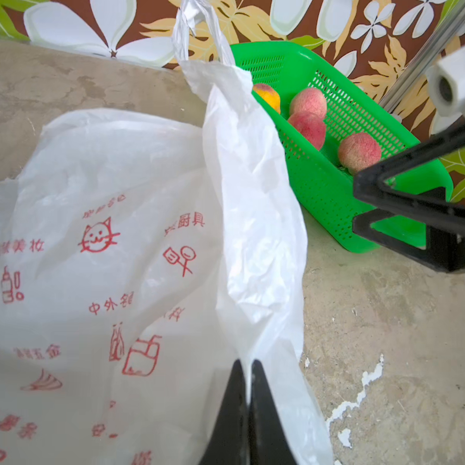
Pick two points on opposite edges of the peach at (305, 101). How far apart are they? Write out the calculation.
True span ≈ 6.3 cm
Edges: (292, 99), (326, 105)
Span in the image = sqrt((326 - 292)^2 + (105 - 99)^2) = 35 px
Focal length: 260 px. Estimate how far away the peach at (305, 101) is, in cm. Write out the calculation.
Distance from the camera = focal length * true span / span in the image = 260 * 6.3 / 35 = 46.8 cm
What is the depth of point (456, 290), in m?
0.447
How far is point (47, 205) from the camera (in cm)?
19.9
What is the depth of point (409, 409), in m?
0.298
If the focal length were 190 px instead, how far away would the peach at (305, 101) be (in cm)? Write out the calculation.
Distance from the camera = focal length * true span / span in the image = 190 * 6.3 / 35 = 34.2 cm
